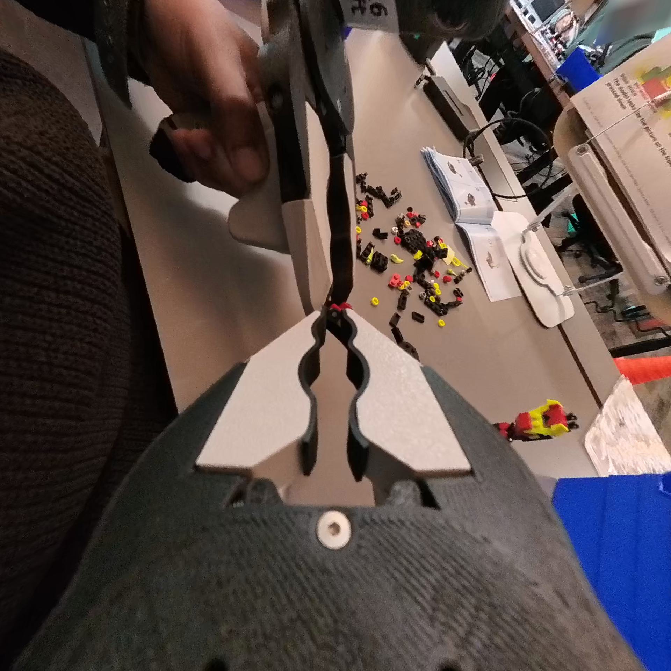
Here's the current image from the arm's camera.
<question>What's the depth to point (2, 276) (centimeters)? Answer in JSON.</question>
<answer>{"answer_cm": 10.1}</answer>
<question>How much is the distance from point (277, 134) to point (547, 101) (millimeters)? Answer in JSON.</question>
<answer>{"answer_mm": 1991}</answer>
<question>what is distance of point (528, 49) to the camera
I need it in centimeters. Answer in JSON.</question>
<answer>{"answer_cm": 140.4}</answer>
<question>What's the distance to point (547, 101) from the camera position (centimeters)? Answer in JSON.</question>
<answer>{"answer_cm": 140.1}</answer>
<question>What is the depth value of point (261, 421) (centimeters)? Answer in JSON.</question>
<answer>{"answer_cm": 7.4}</answer>
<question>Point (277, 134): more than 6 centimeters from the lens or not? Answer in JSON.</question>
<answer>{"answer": true}</answer>
